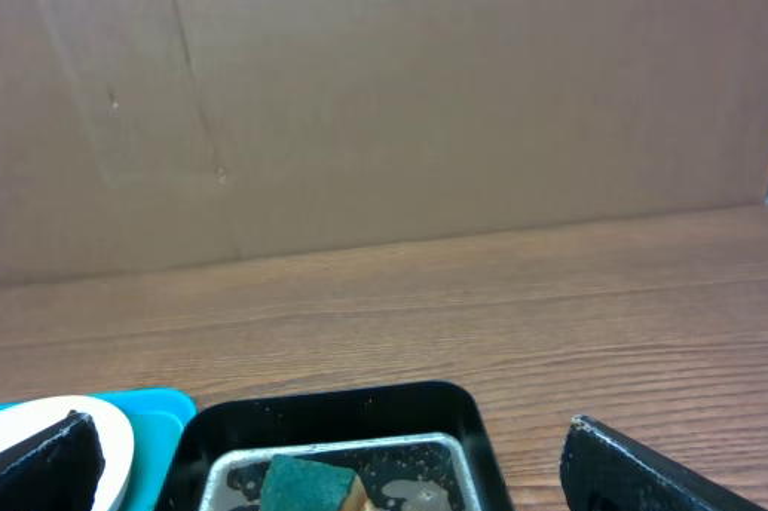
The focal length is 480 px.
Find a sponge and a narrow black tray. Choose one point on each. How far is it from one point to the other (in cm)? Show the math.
Sponge: pixel (314, 498), depth ≈ 26.0 cm
Narrow black tray: pixel (419, 407), depth ≈ 31.7 cm
Offset across the image ≈ 7.5 cm
Depth offset = 31.7 − 26.0 = 5.7 cm
Distance = √(offset across the image² + depth offset²) = √(7.5² + 5.7²) = 9.4 cm
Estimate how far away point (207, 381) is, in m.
0.420
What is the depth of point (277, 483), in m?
0.273
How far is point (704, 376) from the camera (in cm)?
33.6
